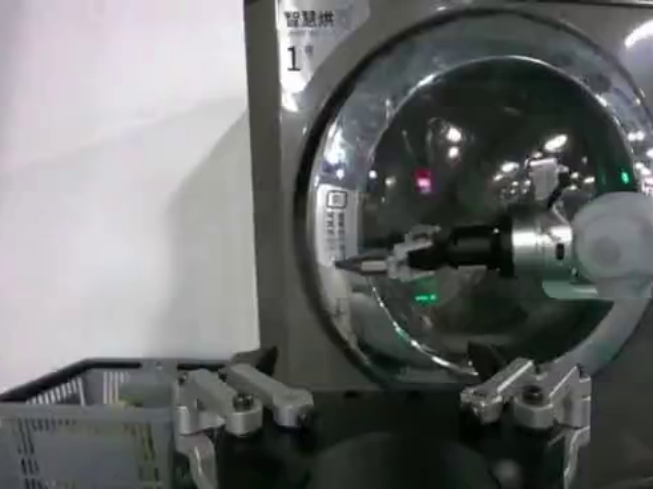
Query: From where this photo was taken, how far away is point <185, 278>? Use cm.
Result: About 133.0 centimeters.
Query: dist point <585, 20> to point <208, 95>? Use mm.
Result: approx 1015 millimeters
